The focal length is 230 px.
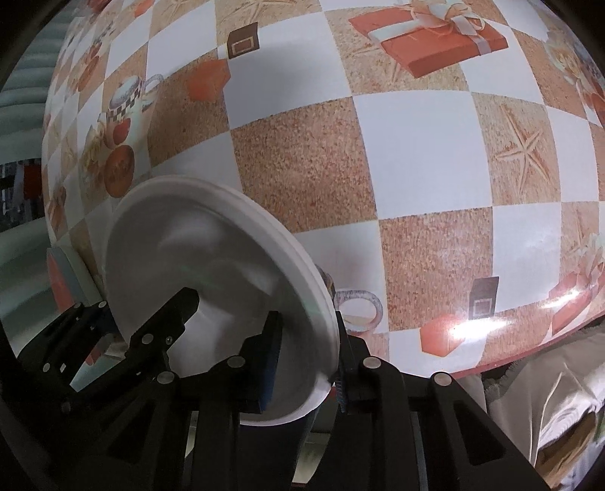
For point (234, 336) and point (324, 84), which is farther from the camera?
point (234, 336)

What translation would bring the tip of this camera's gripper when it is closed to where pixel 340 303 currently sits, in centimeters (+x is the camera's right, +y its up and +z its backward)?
(1.9, 0.9, -0.1)

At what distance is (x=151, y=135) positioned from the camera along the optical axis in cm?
12.5

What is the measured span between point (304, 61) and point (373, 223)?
95 millimetres

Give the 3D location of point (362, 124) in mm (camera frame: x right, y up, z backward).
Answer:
(28, 63, -97)

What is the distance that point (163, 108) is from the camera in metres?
0.116

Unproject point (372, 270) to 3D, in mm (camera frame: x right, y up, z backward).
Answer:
(36, -8, -120)

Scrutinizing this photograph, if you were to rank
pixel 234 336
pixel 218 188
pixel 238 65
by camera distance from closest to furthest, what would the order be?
pixel 218 188 < pixel 238 65 < pixel 234 336

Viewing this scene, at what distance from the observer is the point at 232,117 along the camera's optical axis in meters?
0.110

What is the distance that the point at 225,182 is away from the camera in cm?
12.4

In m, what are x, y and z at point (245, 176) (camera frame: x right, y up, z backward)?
(-0.032, 0.043, -0.120)

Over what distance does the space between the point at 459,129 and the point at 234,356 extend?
146 mm

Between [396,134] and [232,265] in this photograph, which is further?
[232,265]

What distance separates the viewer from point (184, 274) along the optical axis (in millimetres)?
132

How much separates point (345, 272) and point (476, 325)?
9.5 centimetres

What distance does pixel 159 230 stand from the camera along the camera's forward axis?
0.105 m

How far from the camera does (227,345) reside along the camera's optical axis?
136 mm

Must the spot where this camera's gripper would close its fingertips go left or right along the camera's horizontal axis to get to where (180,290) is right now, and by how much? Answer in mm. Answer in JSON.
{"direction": "left", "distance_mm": 77}

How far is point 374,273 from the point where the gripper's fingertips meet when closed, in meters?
0.046

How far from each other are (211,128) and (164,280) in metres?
0.098

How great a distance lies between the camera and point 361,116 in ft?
0.314

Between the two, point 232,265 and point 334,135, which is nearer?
point 334,135

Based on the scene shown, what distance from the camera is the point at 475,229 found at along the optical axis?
3.85 inches

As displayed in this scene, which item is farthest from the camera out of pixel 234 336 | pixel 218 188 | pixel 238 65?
pixel 234 336

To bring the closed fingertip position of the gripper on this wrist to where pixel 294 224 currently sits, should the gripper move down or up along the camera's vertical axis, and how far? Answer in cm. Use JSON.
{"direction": "up", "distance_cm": 5.2}

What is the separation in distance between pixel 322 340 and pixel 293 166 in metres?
0.083

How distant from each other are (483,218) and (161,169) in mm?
202
